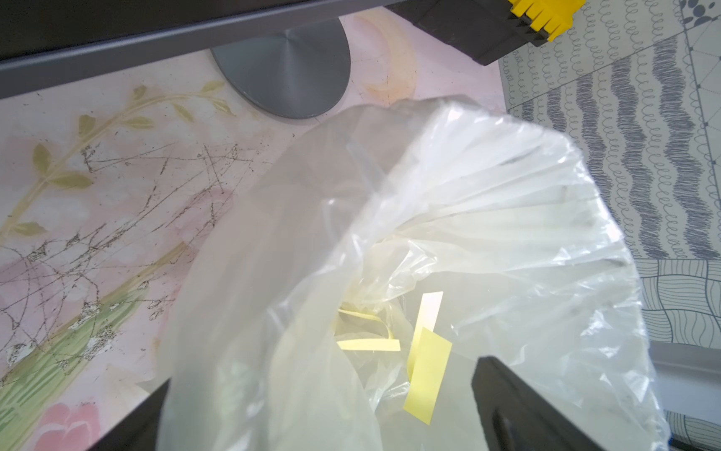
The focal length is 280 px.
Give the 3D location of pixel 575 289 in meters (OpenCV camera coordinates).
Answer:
(0.132, 0.037, 0.184)

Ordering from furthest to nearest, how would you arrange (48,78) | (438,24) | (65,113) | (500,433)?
(438,24)
(65,113)
(48,78)
(500,433)

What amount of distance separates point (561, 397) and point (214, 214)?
1.100ft

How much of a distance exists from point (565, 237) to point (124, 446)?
207mm

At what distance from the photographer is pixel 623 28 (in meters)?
0.553

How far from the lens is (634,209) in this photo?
573 mm

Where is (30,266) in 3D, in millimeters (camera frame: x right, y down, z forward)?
(-288, 33, 228)

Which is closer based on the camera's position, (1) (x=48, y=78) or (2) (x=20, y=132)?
(1) (x=48, y=78)

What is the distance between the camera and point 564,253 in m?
0.176

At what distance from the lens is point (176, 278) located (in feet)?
0.938

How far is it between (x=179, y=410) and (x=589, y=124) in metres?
0.793

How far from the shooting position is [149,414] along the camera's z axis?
0.224 ft

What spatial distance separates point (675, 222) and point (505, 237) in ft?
1.881

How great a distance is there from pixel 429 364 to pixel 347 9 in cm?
25.0

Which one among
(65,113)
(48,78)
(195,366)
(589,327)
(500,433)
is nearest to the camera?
(195,366)

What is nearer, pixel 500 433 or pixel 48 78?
pixel 500 433

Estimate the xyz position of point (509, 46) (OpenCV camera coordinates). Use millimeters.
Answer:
(262, -298, 507)

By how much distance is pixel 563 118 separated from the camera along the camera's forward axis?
65.3 cm

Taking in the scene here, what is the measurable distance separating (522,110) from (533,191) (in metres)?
0.692

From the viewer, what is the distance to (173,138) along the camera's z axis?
29.3 cm

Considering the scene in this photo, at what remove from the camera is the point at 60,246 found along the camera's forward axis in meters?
0.240

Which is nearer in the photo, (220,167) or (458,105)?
(458,105)

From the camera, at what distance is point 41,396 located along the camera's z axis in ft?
0.742
